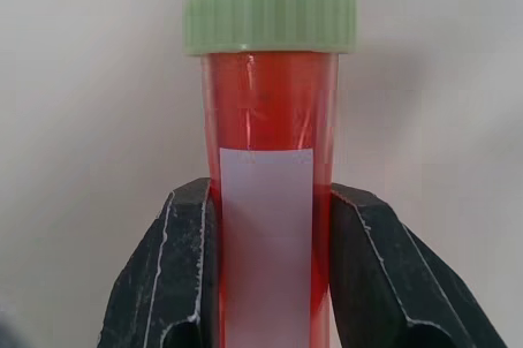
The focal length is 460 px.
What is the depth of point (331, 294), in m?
0.09
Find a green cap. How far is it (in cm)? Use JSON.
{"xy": [251, 15], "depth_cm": 7.5}
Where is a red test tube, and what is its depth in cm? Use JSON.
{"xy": [268, 38], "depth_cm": 7.6}
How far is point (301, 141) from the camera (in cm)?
8.2
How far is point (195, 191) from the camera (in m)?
0.09
